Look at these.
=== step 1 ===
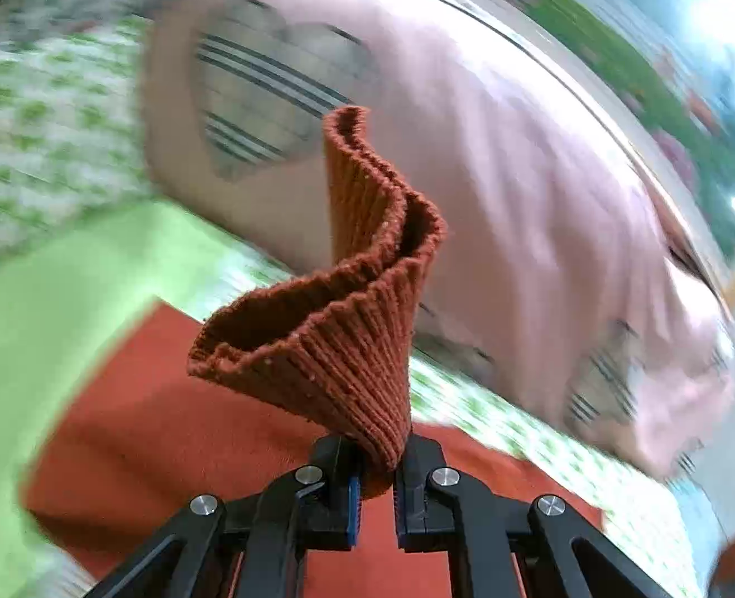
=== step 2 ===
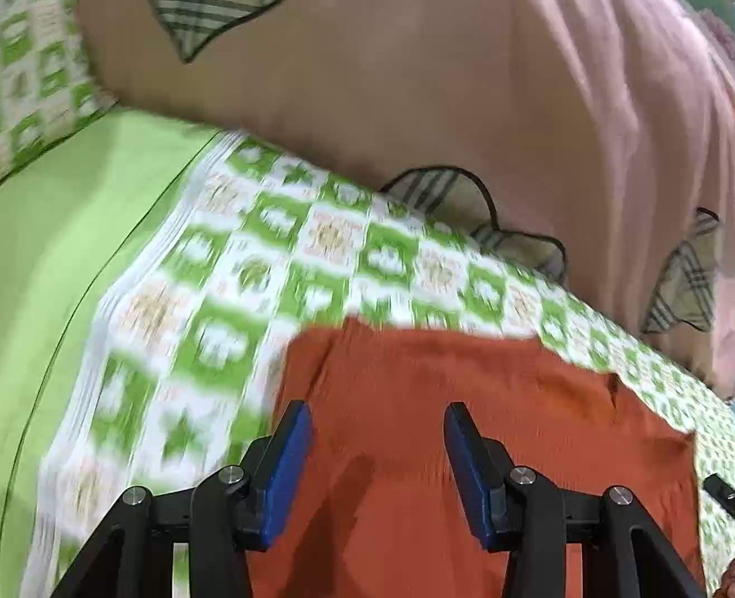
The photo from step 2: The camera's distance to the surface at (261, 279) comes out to 19.4 cm.
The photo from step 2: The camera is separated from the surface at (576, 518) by 5.8 cm.
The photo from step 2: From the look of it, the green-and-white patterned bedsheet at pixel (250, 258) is 19.8 cm from the camera.
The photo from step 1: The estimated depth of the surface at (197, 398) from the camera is 21.4 cm.
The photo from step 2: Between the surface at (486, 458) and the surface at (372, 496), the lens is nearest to the surface at (486, 458).
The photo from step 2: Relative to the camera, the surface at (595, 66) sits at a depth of 16.1 cm.
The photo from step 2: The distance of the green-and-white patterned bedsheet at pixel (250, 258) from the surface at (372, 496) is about 14.9 cm.
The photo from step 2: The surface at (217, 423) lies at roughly 14.3 cm from the camera.
